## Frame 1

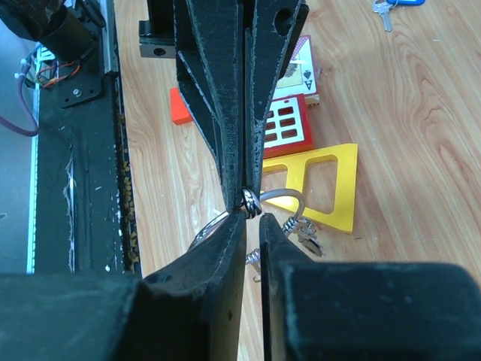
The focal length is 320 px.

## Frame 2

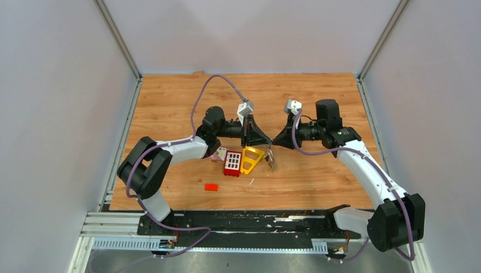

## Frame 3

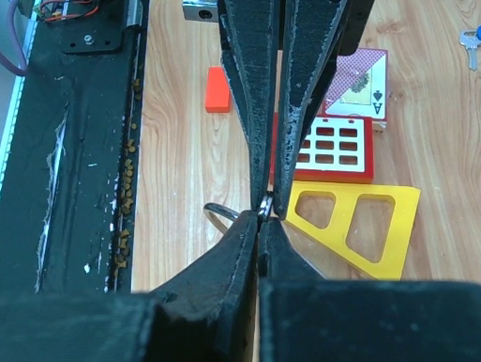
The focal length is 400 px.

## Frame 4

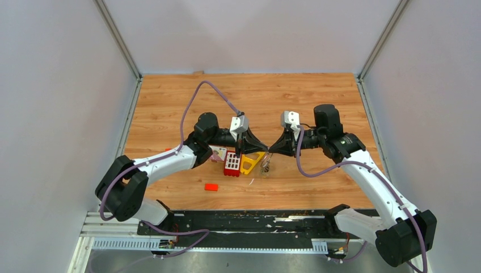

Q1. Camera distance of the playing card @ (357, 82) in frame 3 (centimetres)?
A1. 40

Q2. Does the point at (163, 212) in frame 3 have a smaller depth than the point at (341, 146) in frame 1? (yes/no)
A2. No.

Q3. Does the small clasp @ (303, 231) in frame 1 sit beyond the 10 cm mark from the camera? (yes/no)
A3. Yes.

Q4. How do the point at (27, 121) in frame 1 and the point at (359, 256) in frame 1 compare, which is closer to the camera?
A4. point at (359, 256) in frame 1

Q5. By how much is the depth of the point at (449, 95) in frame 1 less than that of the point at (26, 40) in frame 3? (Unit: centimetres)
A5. 15

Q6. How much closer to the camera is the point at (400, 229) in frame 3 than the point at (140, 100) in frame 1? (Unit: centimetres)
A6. 11

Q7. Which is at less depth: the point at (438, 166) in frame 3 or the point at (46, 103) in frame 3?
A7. point at (438, 166) in frame 3

